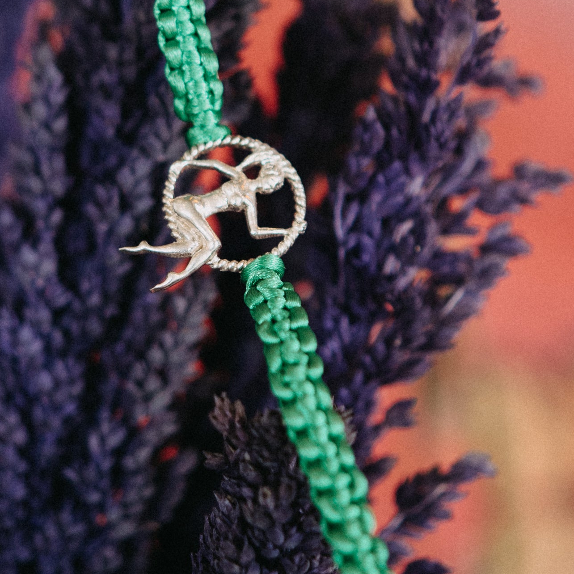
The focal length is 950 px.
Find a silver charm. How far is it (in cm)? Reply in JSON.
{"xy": [224, 201], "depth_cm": 9.6}
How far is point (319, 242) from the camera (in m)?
0.108
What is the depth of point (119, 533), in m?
0.105
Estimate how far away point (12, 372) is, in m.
0.109
